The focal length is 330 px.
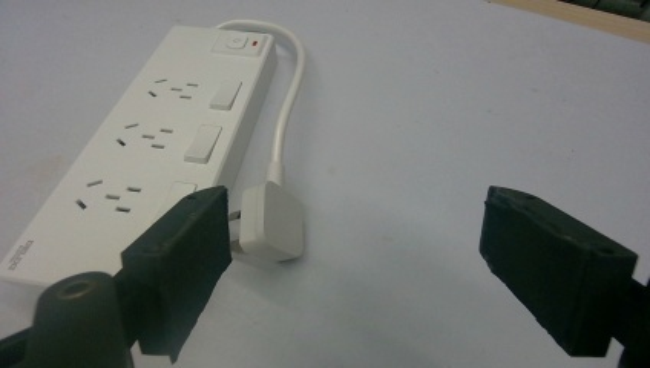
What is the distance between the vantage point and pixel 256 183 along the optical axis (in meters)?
0.215

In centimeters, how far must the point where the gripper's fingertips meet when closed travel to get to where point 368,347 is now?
9.0

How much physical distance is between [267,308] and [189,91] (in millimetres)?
152

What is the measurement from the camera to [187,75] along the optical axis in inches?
9.27

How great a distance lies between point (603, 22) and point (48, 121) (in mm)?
503

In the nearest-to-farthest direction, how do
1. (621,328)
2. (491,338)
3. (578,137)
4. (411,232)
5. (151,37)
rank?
1. (621,328)
2. (491,338)
3. (411,232)
4. (578,137)
5. (151,37)

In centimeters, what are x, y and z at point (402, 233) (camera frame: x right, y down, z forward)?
(4.6, 3.0, 19.7)

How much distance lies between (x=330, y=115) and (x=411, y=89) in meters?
0.073

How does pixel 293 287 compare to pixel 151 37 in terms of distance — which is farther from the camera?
pixel 151 37

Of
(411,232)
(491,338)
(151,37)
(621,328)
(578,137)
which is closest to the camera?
(621,328)

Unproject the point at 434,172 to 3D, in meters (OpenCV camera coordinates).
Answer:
(0.074, -0.007, 0.223)

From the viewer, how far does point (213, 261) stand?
8.6 cm

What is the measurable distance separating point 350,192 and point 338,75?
114 millimetres

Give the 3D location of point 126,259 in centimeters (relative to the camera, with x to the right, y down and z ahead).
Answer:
(-3.9, 1.5, 6.5)

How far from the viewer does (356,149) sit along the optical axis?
9.17 inches

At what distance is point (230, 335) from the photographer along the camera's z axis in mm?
164

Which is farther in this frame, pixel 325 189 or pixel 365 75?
pixel 365 75

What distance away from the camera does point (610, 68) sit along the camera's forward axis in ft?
0.949

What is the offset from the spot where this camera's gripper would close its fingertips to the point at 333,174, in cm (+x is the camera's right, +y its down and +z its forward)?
(-0.3, -1.3, 10.8)

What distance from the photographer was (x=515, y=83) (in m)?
0.276

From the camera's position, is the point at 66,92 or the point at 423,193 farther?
the point at 66,92

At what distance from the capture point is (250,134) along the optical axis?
234 millimetres

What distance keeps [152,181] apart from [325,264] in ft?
0.350

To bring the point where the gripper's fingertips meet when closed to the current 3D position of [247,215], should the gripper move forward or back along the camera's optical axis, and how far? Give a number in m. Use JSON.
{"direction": "forward", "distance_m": 0.052}

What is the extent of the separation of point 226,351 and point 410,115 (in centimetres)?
19.7

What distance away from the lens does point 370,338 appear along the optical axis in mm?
165

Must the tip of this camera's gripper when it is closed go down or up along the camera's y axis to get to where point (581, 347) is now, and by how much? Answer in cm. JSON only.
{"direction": "down", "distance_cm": 2.7}
